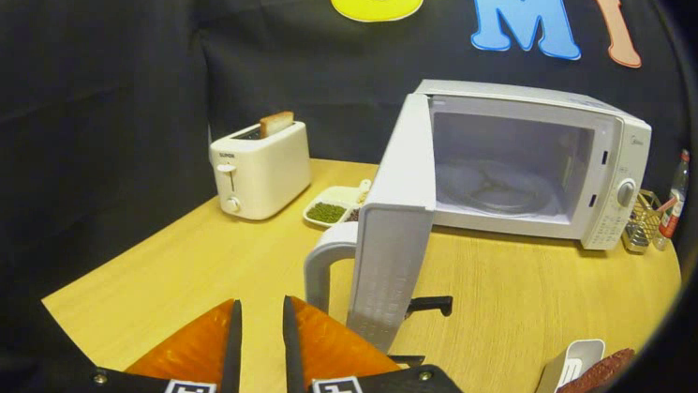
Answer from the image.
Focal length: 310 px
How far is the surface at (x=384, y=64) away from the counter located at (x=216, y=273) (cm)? 73cm
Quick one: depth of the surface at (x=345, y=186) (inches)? 29in
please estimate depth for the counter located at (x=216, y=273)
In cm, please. 42cm
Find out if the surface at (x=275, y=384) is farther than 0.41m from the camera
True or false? false
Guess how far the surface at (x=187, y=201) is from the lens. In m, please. 0.92m
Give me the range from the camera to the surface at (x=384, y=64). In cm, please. 79cm
